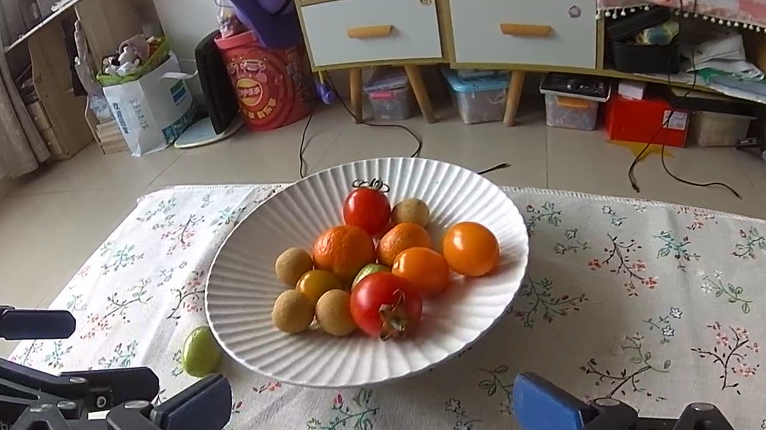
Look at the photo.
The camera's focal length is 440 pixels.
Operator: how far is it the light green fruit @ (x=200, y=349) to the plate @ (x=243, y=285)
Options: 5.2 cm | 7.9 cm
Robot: 5.2 cm
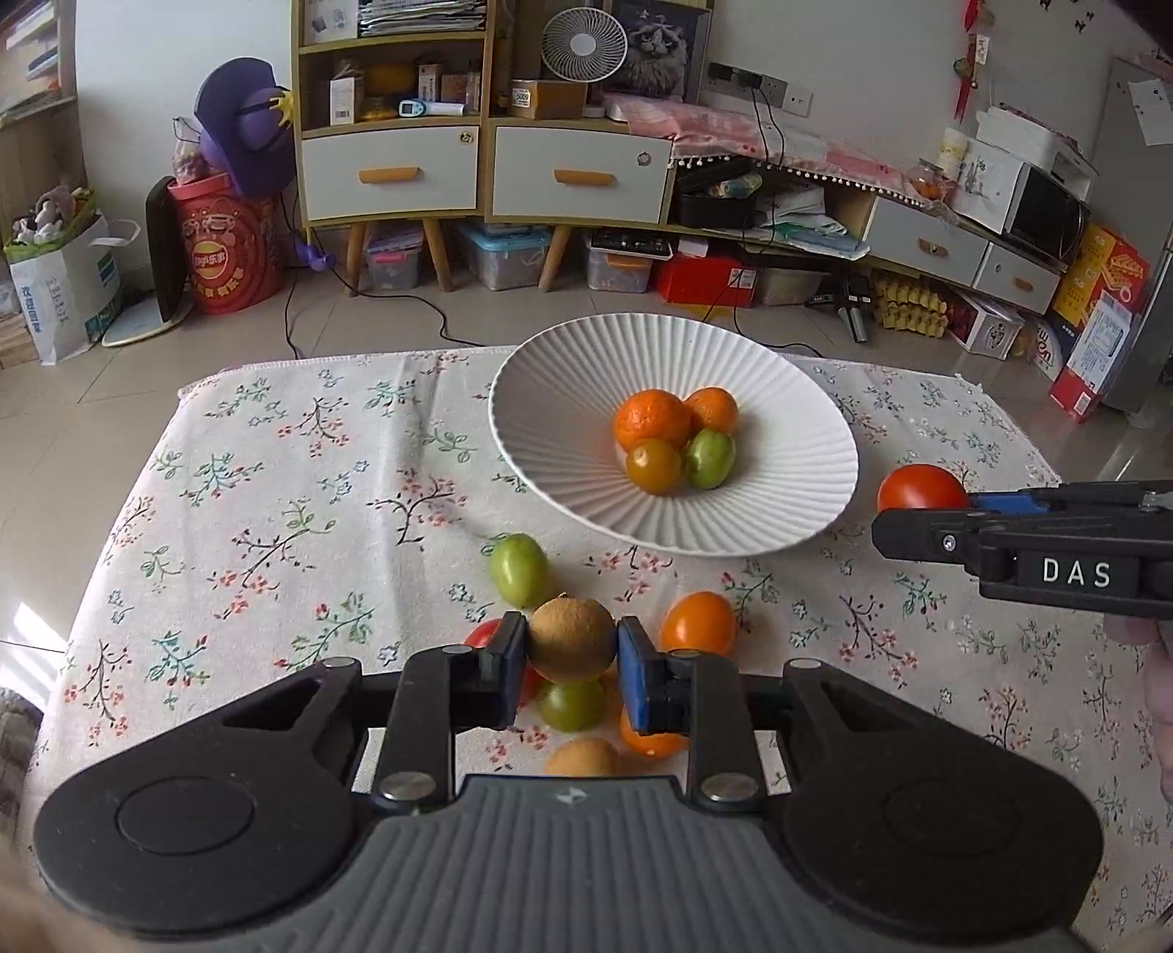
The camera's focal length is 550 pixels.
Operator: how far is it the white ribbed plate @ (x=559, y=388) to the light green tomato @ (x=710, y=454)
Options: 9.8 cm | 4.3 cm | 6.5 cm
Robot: 9.8 cm
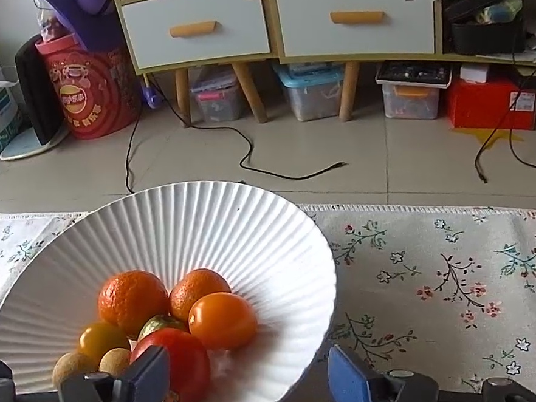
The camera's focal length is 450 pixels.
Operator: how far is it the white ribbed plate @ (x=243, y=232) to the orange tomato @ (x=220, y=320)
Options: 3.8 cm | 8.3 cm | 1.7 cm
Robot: 8.3 cm
